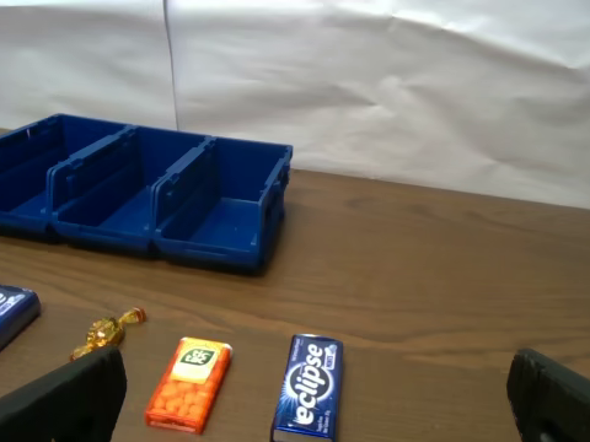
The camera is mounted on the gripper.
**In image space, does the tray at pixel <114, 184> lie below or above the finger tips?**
The tray at pixel <114, 184> appears above the finger tips in the image.

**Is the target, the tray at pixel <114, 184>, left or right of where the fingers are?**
Left, I think.

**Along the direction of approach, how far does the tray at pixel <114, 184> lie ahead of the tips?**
Approx. 0.341 meters.

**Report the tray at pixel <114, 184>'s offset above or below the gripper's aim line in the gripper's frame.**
It's 0.101 meters down in the gripper's frame.

